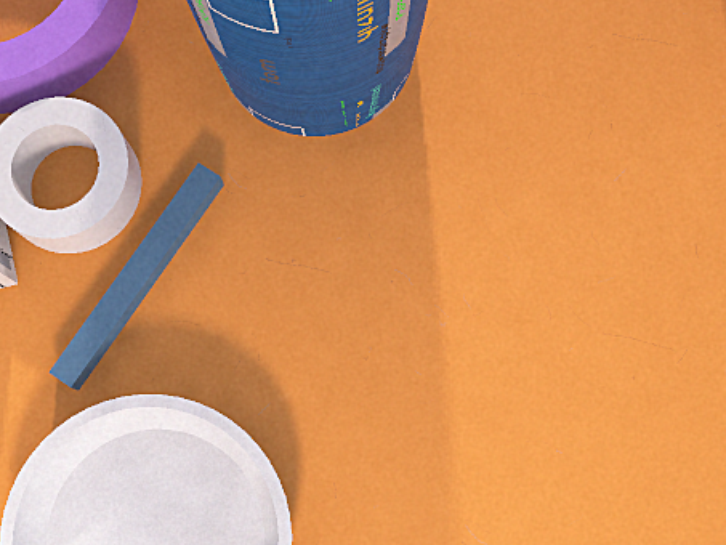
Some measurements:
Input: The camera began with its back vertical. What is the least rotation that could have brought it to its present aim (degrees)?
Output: 75
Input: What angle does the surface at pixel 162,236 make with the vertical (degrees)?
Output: 90
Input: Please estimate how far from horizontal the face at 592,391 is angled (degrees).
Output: 0
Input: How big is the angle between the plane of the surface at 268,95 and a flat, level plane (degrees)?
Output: 86
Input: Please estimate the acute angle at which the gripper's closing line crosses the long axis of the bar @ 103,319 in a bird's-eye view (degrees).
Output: 56
